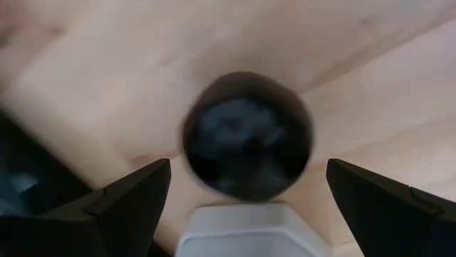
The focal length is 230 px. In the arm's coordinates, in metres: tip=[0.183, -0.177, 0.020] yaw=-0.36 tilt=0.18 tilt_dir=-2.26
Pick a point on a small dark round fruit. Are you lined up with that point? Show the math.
Small dark round fruit: pixel (245, 143)
Where the gripper would land: (251, 171)
Offset right in the image ≈ -0.004 m
Offset up in the image ≈ 0.026 m
Image right, in the arm's axes = (cos(yaw), sin(yaw)) = (cos(-0.36), sin(-0.36)) = (0.936, -0.352)
Image up, in the arm's axes = (-sin(yaw), cos(yaw)) = (0.352, 0.936)
Move = offset right · image right + offset up · image up = -0.004 · (0.936, -0.352) + 0.026 · (0.352, 0.936) = (0.005, 0.026) m
Goal = tip + move = (0.183, -0.177) + (0.005, 0.026) = (0.188, -0.151) m
Length of the move = √(0.005² + 0.026²) = 0.026 m
Lined up (within 0.02 m)? 0.026 ≥ 0.02, so no
